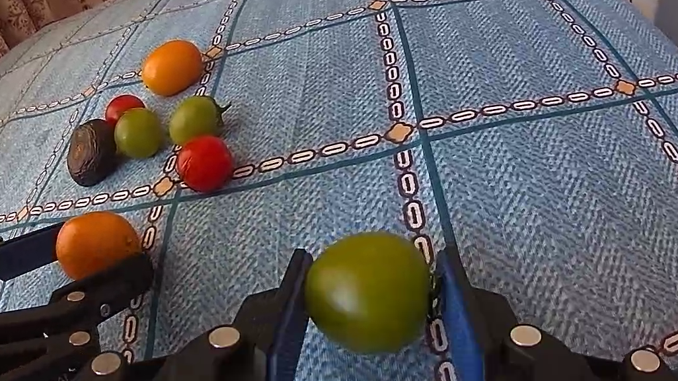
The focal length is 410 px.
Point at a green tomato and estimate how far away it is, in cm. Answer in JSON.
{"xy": [369, 292], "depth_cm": 9.5}
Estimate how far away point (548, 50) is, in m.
0.22
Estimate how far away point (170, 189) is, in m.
0.19
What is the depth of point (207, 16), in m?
0.33
